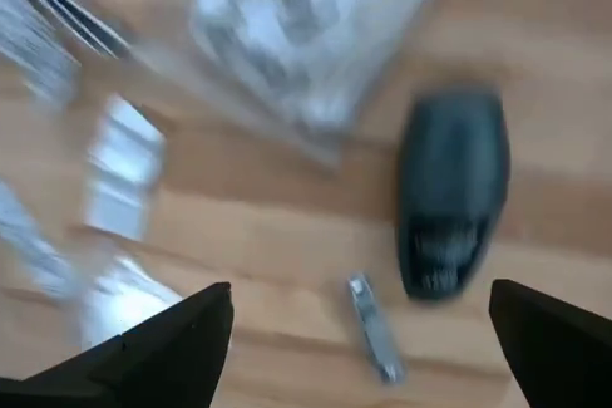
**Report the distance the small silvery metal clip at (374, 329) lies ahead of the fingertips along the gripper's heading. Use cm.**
around 11.0 cm

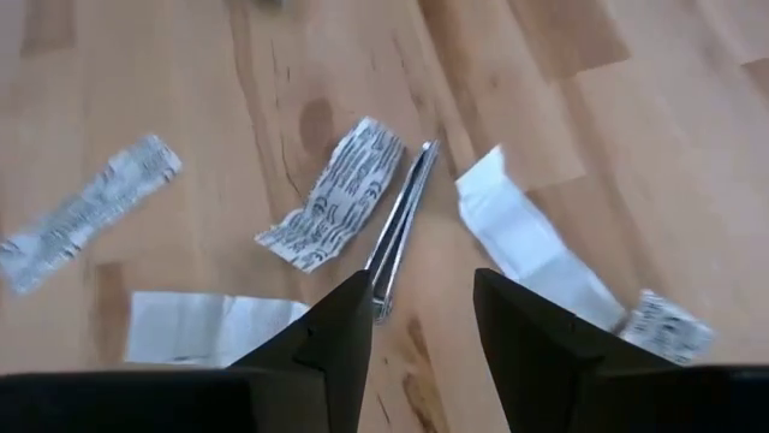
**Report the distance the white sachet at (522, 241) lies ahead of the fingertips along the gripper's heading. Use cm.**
around 5.0 cm

